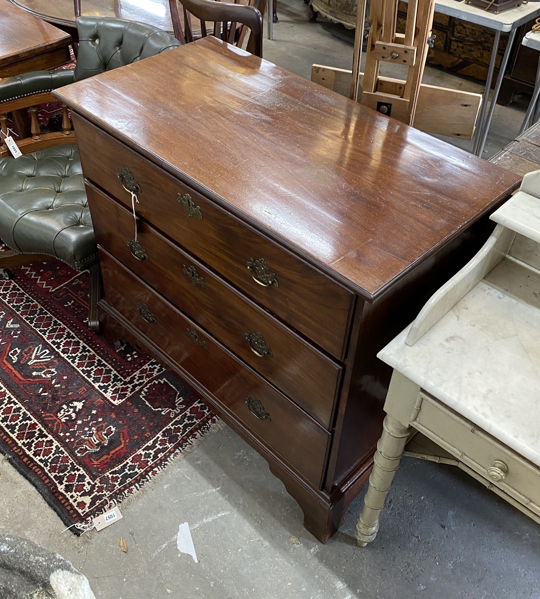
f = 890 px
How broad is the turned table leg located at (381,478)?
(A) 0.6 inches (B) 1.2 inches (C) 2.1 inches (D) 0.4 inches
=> (C)
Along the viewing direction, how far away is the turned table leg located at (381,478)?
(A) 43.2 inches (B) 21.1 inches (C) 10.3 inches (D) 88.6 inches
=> (D)
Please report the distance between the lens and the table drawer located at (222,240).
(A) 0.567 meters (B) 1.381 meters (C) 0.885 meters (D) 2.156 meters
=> (D)
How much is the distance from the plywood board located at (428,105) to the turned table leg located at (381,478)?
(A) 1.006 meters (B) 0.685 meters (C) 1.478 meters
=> (A)
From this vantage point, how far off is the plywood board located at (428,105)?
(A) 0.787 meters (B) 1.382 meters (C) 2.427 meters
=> (C)
